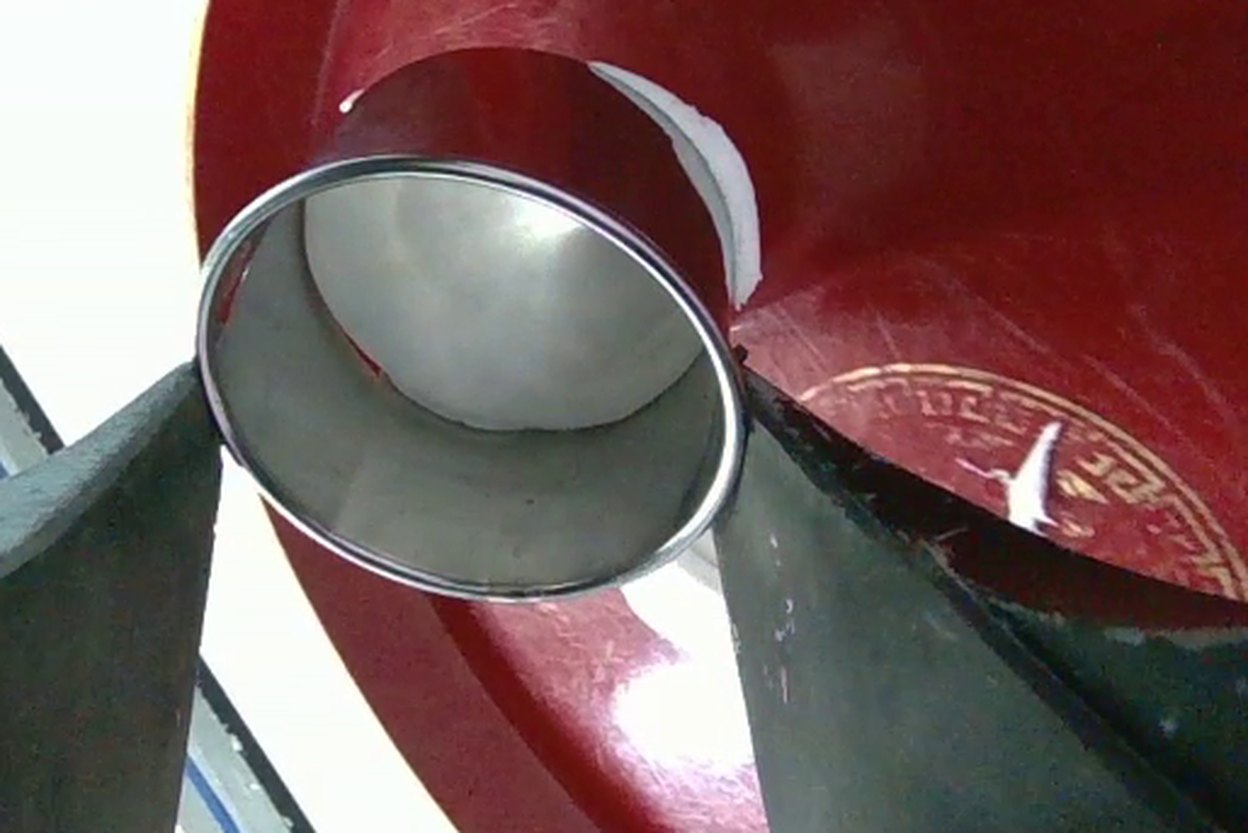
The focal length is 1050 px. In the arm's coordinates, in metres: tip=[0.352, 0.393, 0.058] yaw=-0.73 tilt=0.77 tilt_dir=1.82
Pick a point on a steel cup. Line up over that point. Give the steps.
Steel cup: at (506, 297)
Going straight down, the gripper lands at: (501, 360)
Offset right in the image: about 0.000 m
Offset up in the image: about 0.011 m
Image right, in the arm's axes = (cos(yaw), sin(yaw)) = (cos(-0.73), sin(-0.73)) = (0.745, -0.667)
Image up, in the arm's axes = (-sin(yaw), cos(yaw)) = (0.667, 0.745)
Move = offset right * image right + offset up * image up = 0.000 * (0.745, -0.667) + 0.011 * (0.667, 0.745) = (0.007, 0.008) m
Target = tip + move = (0.352, 0.393) + (0.007, 0.008) = (0.359, 0.401) m
Distance to move = sqrt(0.007^2 + 0.008^2) = 0.011 m
Lined up before the move (within 0.02 m)? 0.011 < 0.02, so yes
